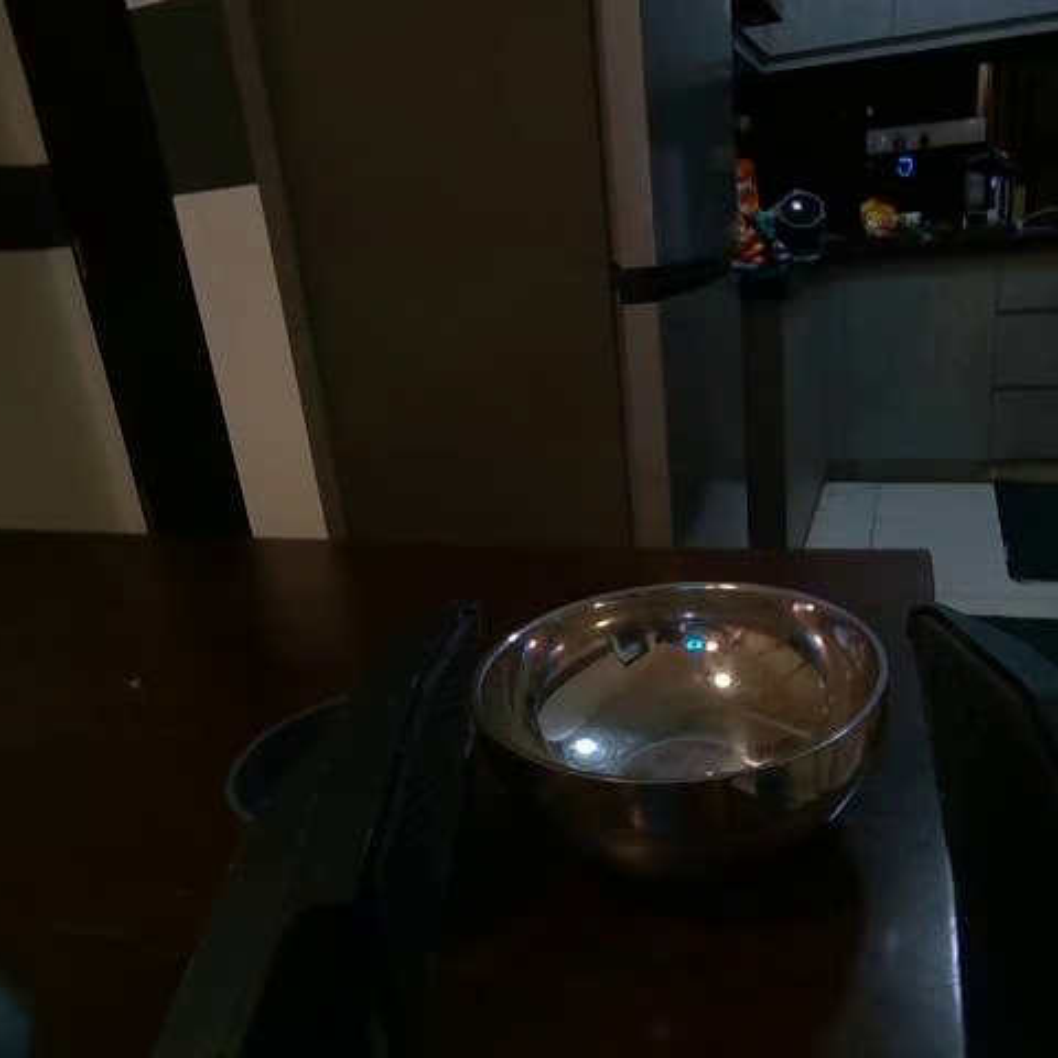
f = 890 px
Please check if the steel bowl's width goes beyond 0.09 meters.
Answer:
Yes
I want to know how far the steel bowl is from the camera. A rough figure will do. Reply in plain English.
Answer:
From the lens, the steel bowl is about 0.39 meters away.
